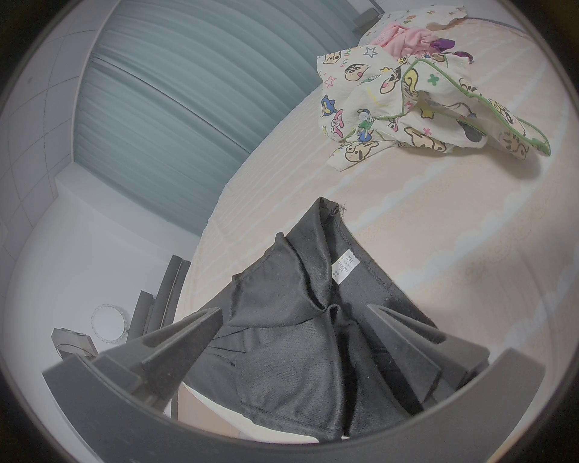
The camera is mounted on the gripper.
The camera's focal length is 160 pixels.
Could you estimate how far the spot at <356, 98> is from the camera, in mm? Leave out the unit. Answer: 172
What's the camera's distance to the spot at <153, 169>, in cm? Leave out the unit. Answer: 142.5
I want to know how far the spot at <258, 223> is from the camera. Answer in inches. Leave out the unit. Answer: 14.1
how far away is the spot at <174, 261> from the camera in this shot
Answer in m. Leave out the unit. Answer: 1.853
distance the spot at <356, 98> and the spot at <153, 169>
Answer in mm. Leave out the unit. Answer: 2203
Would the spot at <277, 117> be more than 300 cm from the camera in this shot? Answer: No.
